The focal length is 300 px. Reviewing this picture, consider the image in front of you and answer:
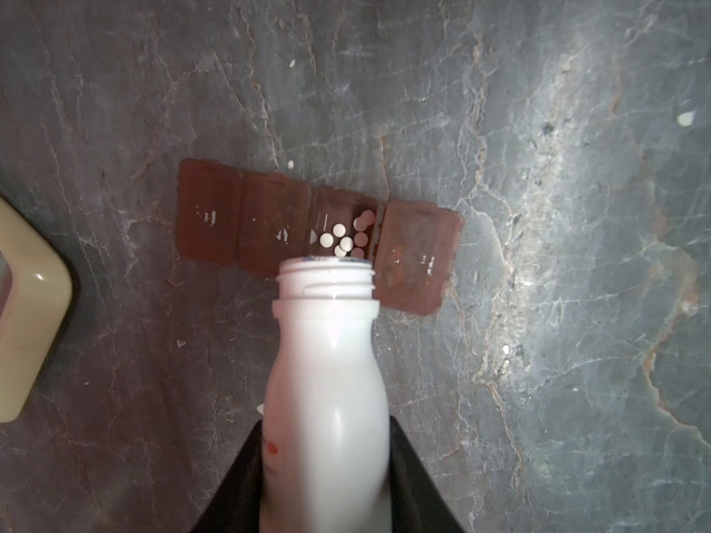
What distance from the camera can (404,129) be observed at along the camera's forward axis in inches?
5.05

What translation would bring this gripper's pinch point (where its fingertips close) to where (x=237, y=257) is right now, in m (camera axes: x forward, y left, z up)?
(0.029, 0.040, 0.054)

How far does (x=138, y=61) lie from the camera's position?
0.428 feet

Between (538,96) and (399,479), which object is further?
(538,96)

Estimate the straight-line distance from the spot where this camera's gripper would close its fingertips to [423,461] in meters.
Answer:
0.096

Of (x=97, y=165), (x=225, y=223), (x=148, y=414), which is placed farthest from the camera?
(x=148, y=414)

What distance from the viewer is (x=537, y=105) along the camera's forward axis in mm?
123

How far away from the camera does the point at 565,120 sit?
4.86 inches

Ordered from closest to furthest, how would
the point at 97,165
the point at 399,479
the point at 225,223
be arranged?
the point at 399,479 → the point at 225,223 → the point at 97,165

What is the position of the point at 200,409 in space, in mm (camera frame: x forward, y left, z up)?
(172, 94, -81)

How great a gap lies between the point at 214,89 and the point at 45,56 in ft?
0.302

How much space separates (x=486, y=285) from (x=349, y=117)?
9.1 cm

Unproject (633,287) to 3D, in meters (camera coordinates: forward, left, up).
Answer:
(0.135, -0.112, -0.008)

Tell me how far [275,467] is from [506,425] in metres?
0.128

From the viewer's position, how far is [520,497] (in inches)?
6.42

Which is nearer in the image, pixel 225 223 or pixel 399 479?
pixel 399 479

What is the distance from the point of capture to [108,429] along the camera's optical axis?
18.3cm

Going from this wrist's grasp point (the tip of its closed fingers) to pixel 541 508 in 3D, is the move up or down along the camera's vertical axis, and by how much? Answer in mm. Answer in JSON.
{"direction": "down", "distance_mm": 64}

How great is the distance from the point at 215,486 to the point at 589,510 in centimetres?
20.6

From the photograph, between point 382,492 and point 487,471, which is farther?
point 487,471

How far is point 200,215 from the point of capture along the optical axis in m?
0.120

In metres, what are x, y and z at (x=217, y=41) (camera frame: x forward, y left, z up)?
(0.126, 0.061, 0.092)

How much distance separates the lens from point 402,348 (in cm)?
15.1

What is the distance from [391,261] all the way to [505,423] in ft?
0.330

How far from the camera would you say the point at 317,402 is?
0.069m

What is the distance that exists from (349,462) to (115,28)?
0.191 metres

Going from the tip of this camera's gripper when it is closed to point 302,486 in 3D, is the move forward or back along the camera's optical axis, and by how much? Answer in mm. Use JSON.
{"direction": "back", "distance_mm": 27}
